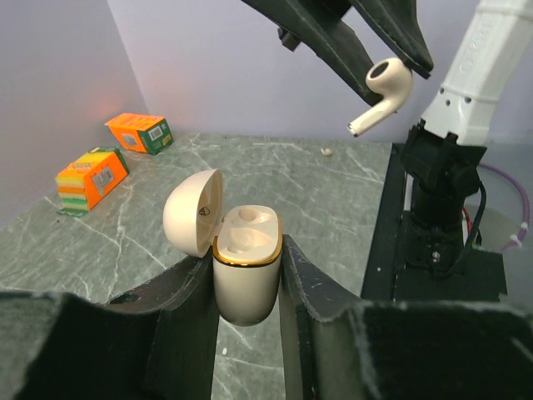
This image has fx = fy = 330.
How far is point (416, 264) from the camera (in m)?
0.424
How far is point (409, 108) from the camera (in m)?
0.675
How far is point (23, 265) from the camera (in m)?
0.553
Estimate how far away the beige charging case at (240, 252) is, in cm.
11.2
